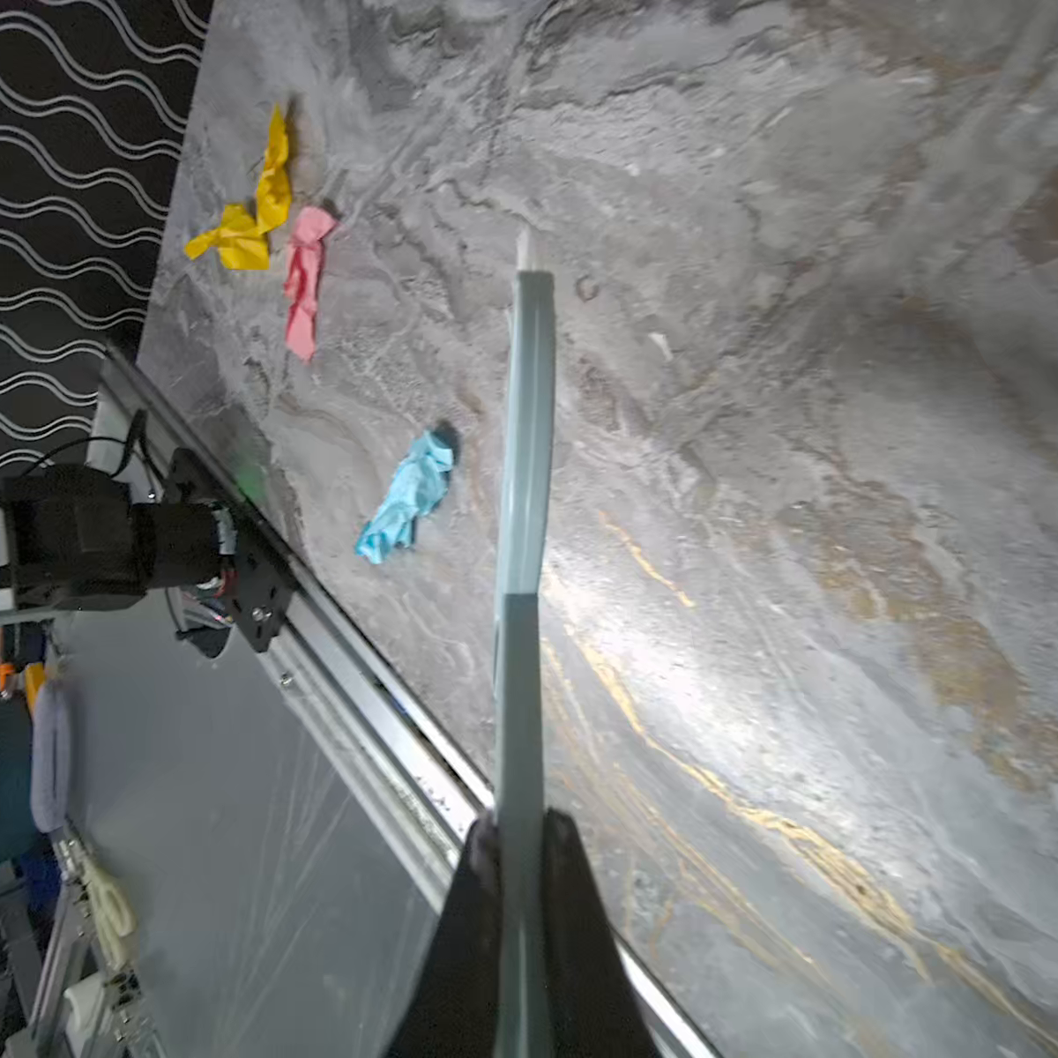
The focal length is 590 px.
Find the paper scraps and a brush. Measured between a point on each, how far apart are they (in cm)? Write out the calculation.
Paper scraps: at (409, 495), depth ≈ 35.4 cm
Brush: at (521, 512), depth ≈ 11.4 cm
Offset in the image plane ≈ 6.6 cm
Depth offset = 35.4 − 11.4 = 24.0 cm
Distance = √(offset in the image plane² + depth offset²) = √(6.6² + 24.0²) = 24.9 cm
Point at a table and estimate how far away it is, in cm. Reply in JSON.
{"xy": [987, 413], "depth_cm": 20.7}
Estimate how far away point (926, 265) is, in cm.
21.6
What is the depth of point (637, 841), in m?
0.287
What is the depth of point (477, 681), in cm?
34.6
